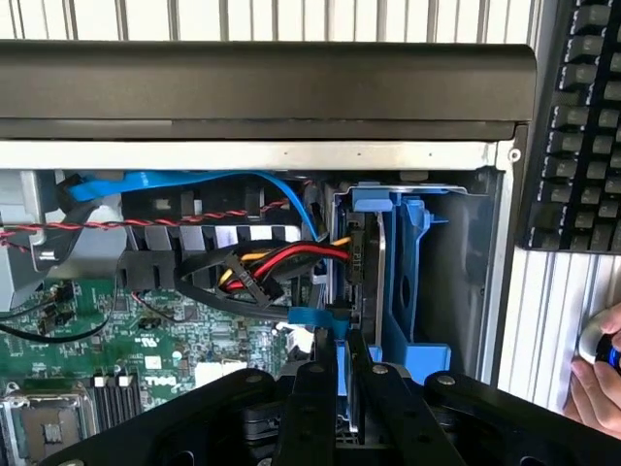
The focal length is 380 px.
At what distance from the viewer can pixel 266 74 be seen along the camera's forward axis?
0.14 metres

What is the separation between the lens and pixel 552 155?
0.954 feet

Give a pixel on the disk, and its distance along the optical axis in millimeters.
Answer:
(366, 255), 174 millimeters

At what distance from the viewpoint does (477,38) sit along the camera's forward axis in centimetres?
29.7

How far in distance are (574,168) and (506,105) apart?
0.19 m

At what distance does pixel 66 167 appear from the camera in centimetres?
14.7

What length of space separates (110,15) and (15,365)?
11.99 inches

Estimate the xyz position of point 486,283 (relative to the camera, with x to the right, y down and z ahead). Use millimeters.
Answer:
(79, 21, 170)

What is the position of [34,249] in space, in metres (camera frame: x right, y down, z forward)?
(-0.117, 0.005, 0.161)

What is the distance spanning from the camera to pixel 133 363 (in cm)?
33.1

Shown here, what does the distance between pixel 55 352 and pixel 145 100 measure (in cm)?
28.8

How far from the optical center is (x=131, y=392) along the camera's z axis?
0.33 meters

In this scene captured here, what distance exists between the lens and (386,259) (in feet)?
0.71

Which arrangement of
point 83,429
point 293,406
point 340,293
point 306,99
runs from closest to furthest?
point 293,406
point 306,99
point 340,293
point 83,429

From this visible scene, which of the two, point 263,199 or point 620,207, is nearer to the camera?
point 263,199

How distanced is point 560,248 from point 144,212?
0.31 m

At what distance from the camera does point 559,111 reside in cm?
28.2

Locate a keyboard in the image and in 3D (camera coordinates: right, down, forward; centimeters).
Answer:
(580, 126), at (19.9, -8.1, 27.8)

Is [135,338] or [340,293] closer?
[340,293]
